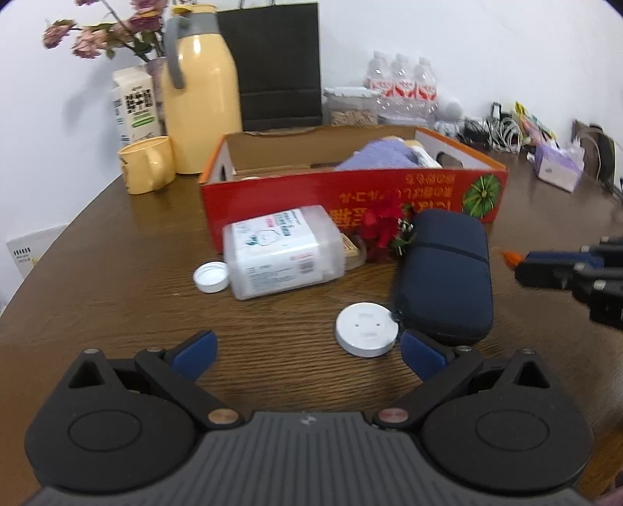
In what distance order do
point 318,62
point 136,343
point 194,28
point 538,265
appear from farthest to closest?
point 318,62 > point 194,28 > point 136,343 > point 538,265

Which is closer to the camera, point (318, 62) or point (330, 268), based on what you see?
point (330, 268)

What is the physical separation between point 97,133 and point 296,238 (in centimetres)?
76.6

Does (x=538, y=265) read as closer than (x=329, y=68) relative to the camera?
Yes

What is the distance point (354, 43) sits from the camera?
566 mm

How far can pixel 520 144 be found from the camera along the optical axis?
0.648 m

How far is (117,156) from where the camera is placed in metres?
0.634

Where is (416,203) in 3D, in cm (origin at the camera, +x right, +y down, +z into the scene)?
(10.5, -5.6, 26.9)

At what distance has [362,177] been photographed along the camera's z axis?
241mm

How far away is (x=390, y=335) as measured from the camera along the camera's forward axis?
173mm

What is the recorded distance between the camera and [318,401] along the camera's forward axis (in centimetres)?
14.9

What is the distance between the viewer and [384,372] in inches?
6.35

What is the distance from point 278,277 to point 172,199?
0.276 meters

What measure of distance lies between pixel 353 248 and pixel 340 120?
433mm

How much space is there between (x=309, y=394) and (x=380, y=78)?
2.335 feet

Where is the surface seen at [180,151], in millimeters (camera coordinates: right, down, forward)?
(-223, -188, 441)

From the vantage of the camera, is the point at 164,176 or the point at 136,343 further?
the point at 164,176

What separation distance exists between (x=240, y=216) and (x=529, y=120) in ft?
3.167

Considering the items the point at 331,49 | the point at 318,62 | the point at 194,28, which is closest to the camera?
the point at 194,28

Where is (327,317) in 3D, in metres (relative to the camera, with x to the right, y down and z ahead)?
(0.012, 0.040, 0.199)

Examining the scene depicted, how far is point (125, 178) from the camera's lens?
402 millimetres

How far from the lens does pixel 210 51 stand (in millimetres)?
365

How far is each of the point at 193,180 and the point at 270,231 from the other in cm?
30.6
